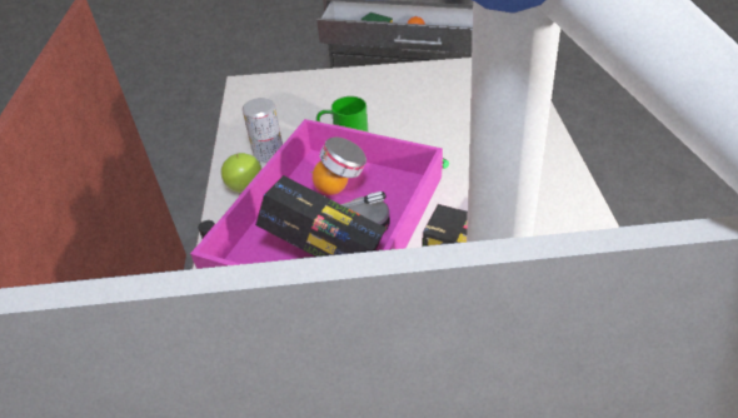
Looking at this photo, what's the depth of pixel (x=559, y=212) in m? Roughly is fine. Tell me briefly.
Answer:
1.12 m from the camera.
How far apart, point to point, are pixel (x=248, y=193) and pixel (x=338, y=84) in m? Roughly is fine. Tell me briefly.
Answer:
About 0.50 m apart.
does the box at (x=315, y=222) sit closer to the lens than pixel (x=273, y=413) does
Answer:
No.
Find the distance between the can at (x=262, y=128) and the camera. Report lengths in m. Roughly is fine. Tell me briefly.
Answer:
1.21 m from the camera.
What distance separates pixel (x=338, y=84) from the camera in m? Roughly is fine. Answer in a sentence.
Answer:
It's 1.48 m away.
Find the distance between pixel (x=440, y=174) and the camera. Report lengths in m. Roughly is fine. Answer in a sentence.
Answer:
It's roughly 1.19 m from the lens.
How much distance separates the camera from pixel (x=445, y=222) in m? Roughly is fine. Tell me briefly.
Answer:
Looks like 0.86 m.
